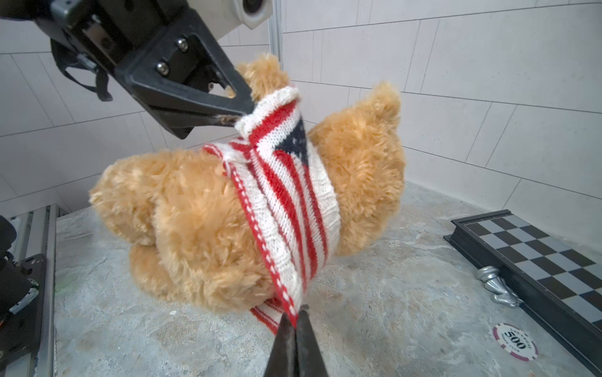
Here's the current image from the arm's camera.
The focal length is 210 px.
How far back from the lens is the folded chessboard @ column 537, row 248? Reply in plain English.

The folded chessboard @ column 537, row 248 sits about 32.9 cm away.

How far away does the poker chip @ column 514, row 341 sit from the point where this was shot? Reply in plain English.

Around 26.1 cm.

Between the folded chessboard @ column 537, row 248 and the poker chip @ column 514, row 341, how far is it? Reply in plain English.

15.8 cm or so.

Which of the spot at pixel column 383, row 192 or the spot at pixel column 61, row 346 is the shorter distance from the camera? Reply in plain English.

The spot at pixel column 383, row 192 sits closer.

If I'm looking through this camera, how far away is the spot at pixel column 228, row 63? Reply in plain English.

That's 14.6 cm.

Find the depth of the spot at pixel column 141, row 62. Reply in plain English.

Depth: 13.6 cm.

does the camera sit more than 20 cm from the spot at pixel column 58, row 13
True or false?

false

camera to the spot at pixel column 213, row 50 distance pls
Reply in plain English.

About 14.5 cm.

